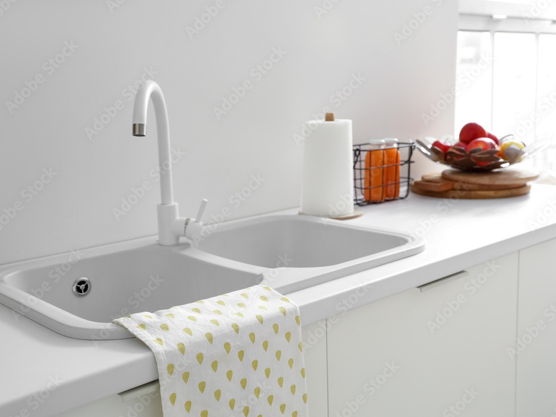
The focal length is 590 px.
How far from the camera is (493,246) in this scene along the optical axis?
1.25 metres

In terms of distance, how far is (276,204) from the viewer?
1681 mm

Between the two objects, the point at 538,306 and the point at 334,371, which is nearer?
the point at 334,371

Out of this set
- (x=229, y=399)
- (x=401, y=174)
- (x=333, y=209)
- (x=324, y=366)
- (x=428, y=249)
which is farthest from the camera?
(x=401, y=174)

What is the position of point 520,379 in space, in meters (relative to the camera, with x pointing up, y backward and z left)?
(-0.41, -1.42, -0.59)

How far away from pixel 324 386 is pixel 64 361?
1.45 feet

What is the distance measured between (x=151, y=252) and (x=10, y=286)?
1.04 ft

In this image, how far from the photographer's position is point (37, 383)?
699mm

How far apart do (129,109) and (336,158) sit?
52 cm

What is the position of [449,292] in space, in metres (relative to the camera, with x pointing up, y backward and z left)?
(-0.17, -1.20, -0.35)

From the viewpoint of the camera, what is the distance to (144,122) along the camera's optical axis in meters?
1.05

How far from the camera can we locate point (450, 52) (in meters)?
2.12

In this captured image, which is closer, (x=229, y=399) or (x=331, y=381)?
(x=229, y=399)

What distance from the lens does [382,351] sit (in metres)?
1.09

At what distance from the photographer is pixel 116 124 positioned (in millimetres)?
1343

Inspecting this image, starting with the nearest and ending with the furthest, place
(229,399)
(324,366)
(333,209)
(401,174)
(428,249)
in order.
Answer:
(229,399) < (324,366) < (428,249) < (333,209) < (401,174)

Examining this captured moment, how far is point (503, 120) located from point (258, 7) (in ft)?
4.78

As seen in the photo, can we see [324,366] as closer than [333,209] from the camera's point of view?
Yes

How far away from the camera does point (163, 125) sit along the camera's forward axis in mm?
1234

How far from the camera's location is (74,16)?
125cm

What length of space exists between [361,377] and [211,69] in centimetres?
84

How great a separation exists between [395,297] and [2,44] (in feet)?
2.97

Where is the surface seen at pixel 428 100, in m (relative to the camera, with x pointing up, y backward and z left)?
(0.38, -2.08, -0.53)
